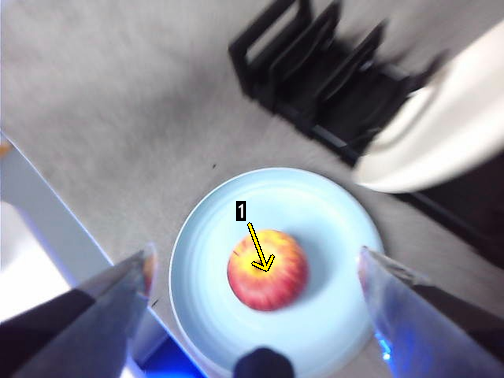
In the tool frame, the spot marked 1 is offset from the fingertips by 1 cm right, 9 cm down and 12 cm forward.
